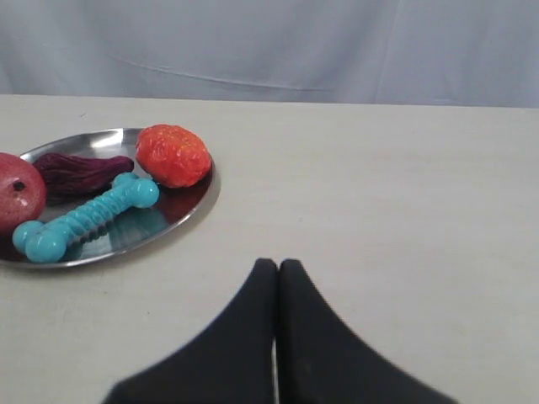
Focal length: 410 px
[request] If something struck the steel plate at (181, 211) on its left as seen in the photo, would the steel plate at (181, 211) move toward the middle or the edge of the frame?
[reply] the middle
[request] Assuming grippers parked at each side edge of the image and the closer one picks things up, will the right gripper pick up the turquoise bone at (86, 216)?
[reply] no
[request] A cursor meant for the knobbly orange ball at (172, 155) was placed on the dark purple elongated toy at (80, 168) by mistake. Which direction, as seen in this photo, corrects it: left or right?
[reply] right
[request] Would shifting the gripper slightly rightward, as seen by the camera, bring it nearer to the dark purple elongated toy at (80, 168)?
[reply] no
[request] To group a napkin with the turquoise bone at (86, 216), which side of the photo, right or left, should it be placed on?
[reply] left
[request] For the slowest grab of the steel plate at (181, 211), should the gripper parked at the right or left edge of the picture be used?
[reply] right
